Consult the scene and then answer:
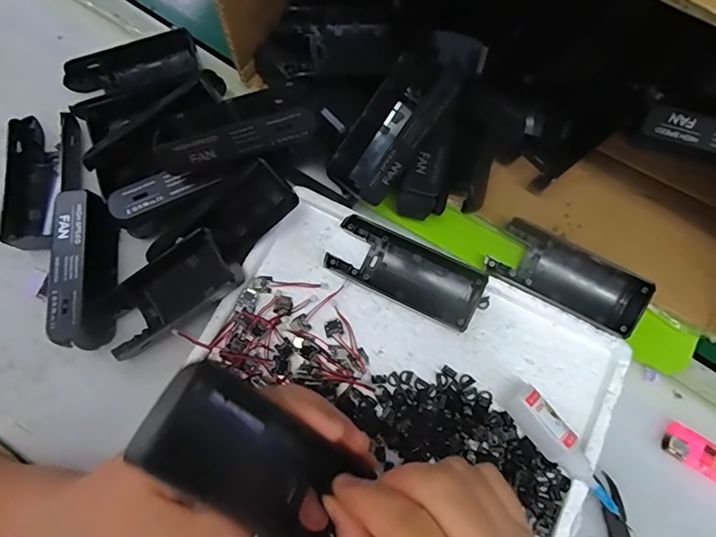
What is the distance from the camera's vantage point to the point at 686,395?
13.37 inches

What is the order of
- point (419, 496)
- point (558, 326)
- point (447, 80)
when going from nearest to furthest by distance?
point (419, 496)
point (447, 80)
point (558, 326)

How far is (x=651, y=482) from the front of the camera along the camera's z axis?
32.3 centimetres

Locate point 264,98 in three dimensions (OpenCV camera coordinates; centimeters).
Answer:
(-6.6, -12.0, 33.1)

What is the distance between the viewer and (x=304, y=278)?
34.5 cm

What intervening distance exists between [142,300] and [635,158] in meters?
0.405

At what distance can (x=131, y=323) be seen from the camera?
350 millimetres

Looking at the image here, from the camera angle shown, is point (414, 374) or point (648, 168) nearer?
point (414, 374)

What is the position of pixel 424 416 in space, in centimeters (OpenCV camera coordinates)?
(4.5, 9.9, 31.5)

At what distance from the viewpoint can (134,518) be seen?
19.8 cm

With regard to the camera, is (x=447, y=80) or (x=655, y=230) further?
(x=655, y=230)

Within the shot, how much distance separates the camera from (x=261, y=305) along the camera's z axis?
338 millimetres

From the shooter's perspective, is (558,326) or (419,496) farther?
(558,326)

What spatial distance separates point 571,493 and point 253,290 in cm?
25.2

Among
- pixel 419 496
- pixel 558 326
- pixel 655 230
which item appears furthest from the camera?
pixel 655 230

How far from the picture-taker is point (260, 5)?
33.7 centimetres

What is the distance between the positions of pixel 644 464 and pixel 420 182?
25.1 cm

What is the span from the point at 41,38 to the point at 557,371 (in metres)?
0.499

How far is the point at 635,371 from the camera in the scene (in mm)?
344

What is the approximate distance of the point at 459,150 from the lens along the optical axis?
332mm

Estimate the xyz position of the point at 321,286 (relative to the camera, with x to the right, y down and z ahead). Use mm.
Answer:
(-27, 14, 343)

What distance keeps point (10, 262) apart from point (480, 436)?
1.211ft

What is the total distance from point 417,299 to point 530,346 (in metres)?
0.087
